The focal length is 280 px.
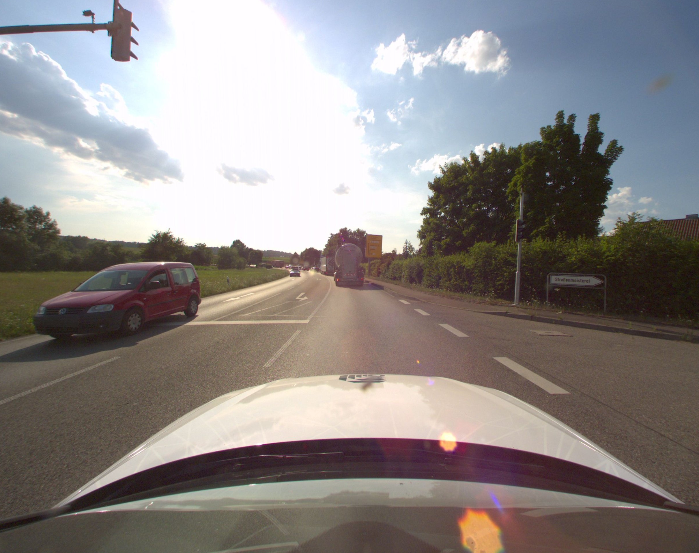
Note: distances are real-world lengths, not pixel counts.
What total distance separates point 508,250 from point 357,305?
22.9 feet

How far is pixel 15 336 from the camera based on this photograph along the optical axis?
7.33 meters

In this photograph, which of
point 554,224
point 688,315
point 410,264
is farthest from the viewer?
point 410,264

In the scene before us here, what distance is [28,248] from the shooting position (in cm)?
3914

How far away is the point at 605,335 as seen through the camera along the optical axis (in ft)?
22.3

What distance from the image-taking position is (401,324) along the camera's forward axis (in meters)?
7.89

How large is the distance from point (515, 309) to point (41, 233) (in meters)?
61.4

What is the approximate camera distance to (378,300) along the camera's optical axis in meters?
13.7

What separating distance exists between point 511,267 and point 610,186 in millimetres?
6455

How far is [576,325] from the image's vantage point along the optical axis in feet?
25.5

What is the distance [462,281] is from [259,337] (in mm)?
11367

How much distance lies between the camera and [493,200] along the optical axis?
18.2 metres

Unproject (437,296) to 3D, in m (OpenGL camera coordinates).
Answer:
(4.47, -0.99, -14.06)

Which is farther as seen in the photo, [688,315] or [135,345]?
[688,315]

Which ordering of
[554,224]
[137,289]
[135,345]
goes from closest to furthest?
1. [135,345]
2. [137,289]
3. [554,224]

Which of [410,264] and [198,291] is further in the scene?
[410,264]

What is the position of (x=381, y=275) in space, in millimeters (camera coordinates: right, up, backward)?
(4221, 183, -36642)

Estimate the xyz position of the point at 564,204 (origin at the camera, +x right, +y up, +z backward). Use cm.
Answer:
(1013, 332, -1274)

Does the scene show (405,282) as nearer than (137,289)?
No

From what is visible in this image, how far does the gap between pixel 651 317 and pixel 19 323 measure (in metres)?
18.3

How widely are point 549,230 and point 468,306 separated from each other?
20.9 ft

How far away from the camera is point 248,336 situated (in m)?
6.72

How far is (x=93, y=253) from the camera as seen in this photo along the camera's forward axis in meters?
48.8
